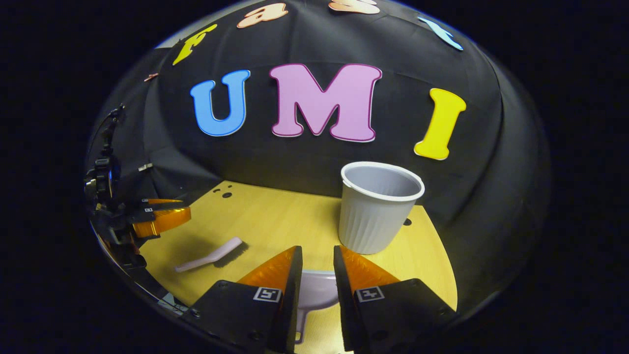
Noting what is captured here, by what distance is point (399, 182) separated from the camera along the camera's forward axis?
1.374ft

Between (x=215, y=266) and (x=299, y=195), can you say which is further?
(x=299, y=195)

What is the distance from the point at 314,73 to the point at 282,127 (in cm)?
23.8

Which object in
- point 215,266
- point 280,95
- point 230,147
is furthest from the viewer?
point 230,147

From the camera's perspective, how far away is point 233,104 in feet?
1.553

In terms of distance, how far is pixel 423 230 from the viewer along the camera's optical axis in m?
0.463

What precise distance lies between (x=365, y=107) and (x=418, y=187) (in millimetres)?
299

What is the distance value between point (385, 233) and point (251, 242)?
1.280 ft

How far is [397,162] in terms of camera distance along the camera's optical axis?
1.652 feet

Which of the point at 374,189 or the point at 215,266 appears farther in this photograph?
the point at 374,189

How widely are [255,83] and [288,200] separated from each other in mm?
543

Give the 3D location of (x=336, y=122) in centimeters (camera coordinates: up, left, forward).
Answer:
(21.0, -6.7, 46.1)

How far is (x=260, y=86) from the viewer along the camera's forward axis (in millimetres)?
423

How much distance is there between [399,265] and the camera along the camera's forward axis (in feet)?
1.129

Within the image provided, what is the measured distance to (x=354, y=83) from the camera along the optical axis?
0.368m

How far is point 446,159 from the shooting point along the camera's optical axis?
432mm

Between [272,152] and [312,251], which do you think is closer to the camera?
[312,251]

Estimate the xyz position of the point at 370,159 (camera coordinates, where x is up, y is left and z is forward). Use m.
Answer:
(0.085, -0.194, 0.524)

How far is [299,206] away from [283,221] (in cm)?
11.3

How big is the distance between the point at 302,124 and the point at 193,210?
0.631m

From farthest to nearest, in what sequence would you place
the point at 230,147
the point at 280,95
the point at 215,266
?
1. the point at 230,147
2. the point at 280,95
3. the point at 215,266

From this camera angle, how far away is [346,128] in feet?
1.539

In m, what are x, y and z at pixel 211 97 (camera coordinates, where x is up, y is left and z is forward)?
(0.389, 0.428, 0.447)
